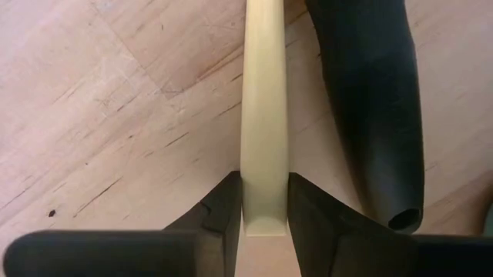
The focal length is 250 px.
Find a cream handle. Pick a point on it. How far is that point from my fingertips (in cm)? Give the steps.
Where the fingertips would meet: pixel (268, 182), depth ≈ 10.9 cm
Cream handle: pixel (264, 168), depth ≈ 9.5 cm
Ahead = object depth − fingertip depth = 9.5 − 10.9 = -1.4 cm
Right of the fingertips ≈ -0.3 cm
Down from the fingertips ≈ -0.8 cm
Straight-line distance = √(ahead² + right² + down²) = √((-1.4)² + (-0.3)² + (-0.8)²) = 1.6 cm
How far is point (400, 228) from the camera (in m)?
0.103
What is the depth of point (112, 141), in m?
0.100
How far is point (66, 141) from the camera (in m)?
0.098
